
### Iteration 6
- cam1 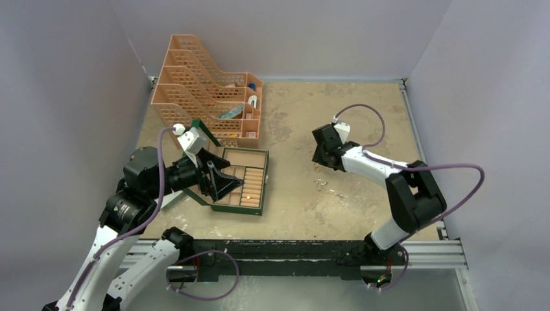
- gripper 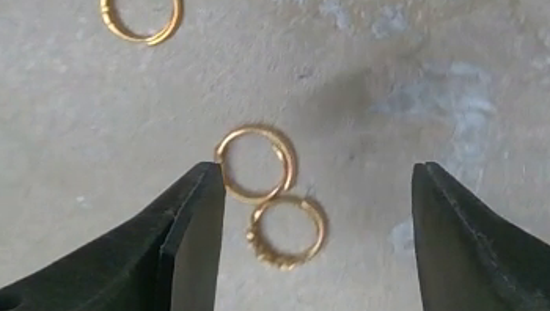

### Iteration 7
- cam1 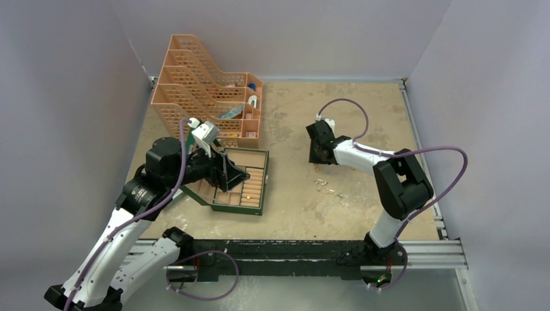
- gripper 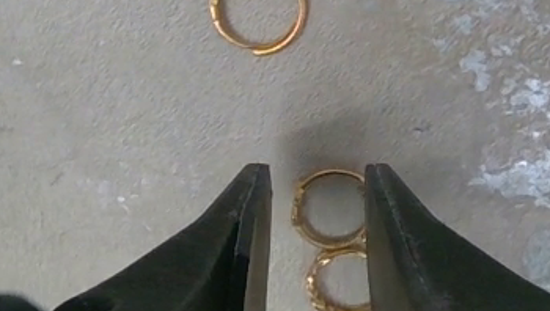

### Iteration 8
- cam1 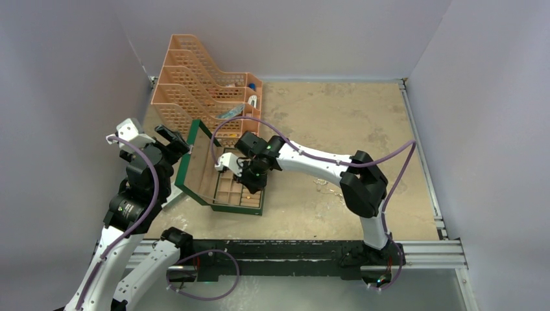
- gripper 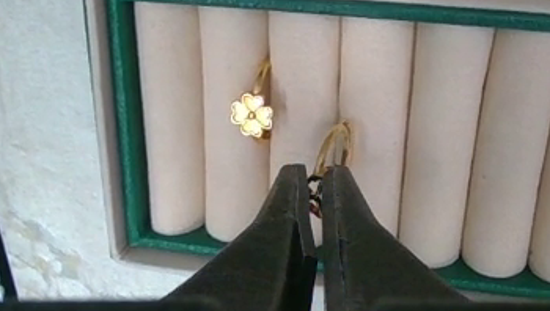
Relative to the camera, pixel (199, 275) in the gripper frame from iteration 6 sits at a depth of one hundred eighteen millimetres.
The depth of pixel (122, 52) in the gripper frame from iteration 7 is one hundred fifty-nine millimetres.
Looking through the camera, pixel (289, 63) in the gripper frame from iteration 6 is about one hundred seventy-eight millimetres away.
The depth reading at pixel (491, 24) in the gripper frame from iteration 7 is one hundred forty-six millimetres.
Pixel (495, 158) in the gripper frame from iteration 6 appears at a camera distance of one hundred seventy-six millimetres.
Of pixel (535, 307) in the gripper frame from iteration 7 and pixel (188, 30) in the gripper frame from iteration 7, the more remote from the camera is pixel (188, 30) in the gripper frame from iteration 7.
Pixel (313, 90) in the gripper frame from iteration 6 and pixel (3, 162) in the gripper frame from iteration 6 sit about ninety-three millimetres from each other.
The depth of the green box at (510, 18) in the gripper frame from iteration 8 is one hundred thirty-two millimetres.
